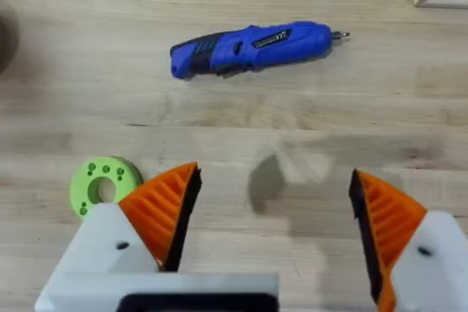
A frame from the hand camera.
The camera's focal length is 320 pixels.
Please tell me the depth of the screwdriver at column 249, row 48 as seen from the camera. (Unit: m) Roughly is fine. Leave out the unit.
0.39
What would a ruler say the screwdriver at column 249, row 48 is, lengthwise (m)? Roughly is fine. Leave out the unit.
0.22
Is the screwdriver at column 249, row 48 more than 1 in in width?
yes
